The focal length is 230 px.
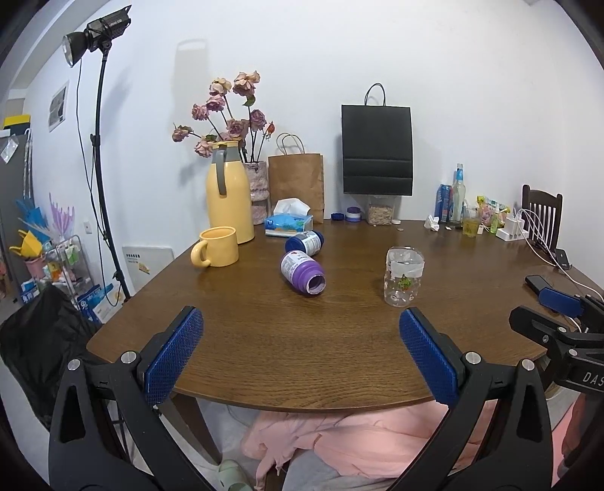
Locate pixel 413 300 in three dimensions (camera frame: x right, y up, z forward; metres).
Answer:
(0.213, -0.112, 0.389)

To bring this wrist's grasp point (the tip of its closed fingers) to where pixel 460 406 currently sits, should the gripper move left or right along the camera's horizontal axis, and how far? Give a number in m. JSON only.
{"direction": "right", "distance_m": 0.046}

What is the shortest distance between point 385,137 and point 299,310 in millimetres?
640

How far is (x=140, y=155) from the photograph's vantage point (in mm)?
910

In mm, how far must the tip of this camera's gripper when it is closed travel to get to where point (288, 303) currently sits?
287

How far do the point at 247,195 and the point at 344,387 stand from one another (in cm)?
58.4

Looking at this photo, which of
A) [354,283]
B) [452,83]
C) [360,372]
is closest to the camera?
[360,372]

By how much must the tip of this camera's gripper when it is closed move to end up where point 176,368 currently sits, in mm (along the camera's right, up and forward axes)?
(-49, -16, -57)

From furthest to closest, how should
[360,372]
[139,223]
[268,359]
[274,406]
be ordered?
[139,223] > [268,359] > [360,372] > [274,406]

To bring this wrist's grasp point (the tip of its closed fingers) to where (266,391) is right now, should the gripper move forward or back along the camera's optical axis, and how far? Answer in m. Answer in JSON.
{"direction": "forward", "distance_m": 0.101}

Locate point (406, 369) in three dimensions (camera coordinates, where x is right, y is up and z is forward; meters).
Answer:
(0.138, -0.167, 0.247)

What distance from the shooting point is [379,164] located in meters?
0.74

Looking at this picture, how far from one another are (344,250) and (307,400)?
446mm

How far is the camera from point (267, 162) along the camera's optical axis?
0.89 meters

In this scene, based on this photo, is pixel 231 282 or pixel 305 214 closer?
pixel 231 282

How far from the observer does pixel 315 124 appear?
2.697 ft

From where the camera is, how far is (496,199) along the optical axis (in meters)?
0.83

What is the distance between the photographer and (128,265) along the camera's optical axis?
1.14 metres

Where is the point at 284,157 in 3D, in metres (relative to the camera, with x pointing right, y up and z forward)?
(-0.060, 0.316, 0.838)

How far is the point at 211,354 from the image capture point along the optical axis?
283 mm

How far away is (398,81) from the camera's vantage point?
0.71 metres

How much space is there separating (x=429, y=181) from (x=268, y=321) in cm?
86.8

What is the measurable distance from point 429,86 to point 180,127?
3.304 ft

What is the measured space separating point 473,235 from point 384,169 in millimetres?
426

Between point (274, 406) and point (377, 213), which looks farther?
point (377, 213)

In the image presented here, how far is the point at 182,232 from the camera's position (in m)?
1.03

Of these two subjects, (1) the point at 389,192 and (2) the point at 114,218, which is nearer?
(1) the point at 389,192
